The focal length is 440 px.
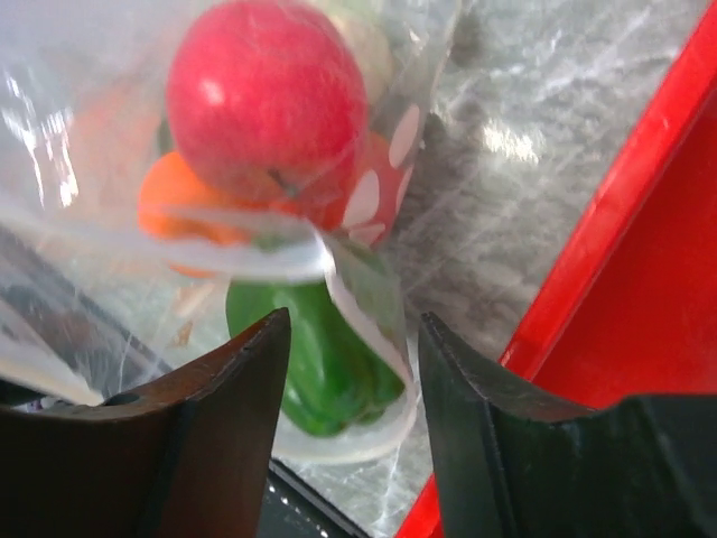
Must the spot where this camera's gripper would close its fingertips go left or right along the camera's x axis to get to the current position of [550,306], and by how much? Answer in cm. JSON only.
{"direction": "right", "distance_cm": 7.7}

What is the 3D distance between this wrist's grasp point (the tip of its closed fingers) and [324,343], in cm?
3.0

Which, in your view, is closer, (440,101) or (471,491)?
(471,491)

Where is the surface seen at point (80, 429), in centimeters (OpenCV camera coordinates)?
(-2.9, 1.7, 4.4)

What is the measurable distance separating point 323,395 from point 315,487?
19.0 cm

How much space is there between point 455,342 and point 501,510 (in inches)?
2.08

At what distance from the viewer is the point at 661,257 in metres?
0.217

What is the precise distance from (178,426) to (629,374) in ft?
0.765

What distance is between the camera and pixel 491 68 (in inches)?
9.75

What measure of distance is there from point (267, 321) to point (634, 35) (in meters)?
0.227

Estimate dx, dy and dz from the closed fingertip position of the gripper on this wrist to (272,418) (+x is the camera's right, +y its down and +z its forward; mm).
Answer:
(-21, 24, -26)

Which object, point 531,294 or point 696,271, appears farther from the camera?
point 531,294

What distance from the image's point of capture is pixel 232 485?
0.293 ft

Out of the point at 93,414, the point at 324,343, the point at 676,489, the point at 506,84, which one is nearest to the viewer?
the point at 676,489

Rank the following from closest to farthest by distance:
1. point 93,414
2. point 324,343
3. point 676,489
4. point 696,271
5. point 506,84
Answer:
point 676,489 → point 93,414 → point 324,343 → point 696,271 → point 506,84

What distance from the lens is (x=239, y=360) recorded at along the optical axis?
0.324 feet

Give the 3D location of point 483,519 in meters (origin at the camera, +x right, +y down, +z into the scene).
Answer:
(0.019, 0.041, 0.070)

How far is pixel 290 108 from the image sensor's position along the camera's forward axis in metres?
0.158

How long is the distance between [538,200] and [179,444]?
0.225 m

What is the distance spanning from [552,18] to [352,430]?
234mm

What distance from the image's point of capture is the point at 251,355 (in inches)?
4.03

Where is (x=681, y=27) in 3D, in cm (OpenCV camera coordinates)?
(15.1, -11.5, 20.9)

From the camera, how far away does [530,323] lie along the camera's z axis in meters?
0.176

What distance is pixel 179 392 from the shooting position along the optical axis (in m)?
0.080

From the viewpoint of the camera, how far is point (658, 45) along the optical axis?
0.214 m

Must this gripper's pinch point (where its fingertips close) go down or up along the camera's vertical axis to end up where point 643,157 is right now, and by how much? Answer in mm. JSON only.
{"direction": "up", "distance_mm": 57}

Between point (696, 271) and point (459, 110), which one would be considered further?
point (459, 110)
